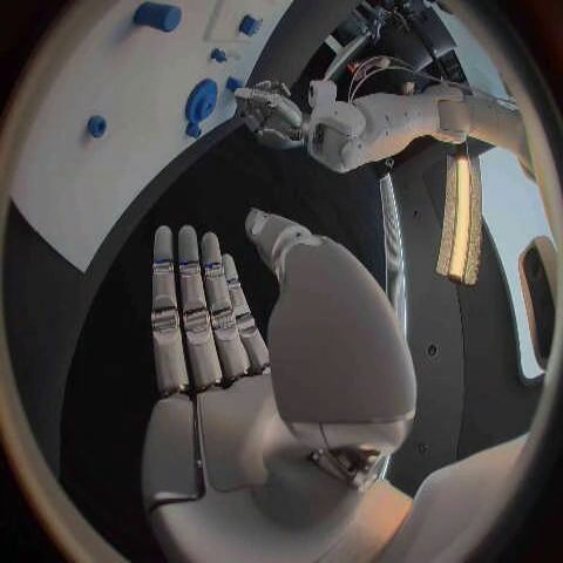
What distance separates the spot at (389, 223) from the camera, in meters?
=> Depth: 1.963 m.
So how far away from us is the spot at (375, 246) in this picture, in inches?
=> Depth: 64.9 in.
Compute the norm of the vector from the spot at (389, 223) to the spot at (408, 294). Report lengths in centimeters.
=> I'd say 101.9 cm.
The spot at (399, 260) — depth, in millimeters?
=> Roughly 1656 mm from the viewpoint.
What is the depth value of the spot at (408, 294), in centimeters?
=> Its depth is about 140.5 cm.
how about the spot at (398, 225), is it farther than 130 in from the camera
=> No
